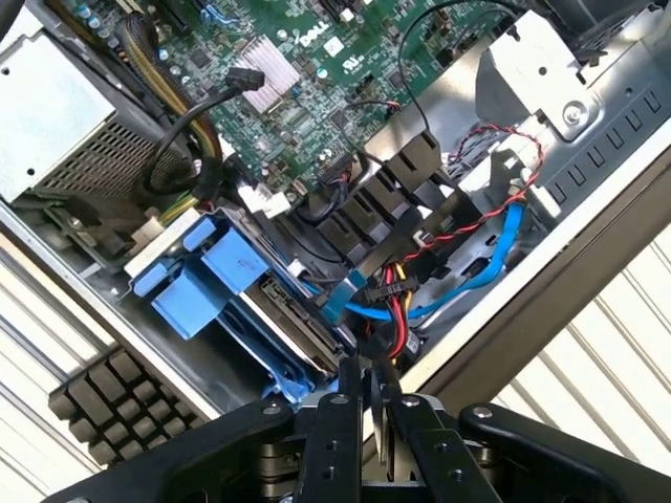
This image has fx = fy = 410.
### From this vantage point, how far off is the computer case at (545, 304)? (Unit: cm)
21.0 cm

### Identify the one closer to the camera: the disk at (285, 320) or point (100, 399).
the disk at (285, 320)

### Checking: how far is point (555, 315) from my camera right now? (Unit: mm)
212 mm

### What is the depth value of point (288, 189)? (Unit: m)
0.342 m

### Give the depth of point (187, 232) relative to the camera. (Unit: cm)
20.1 cm

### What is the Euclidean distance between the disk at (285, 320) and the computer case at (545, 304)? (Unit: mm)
134 mm

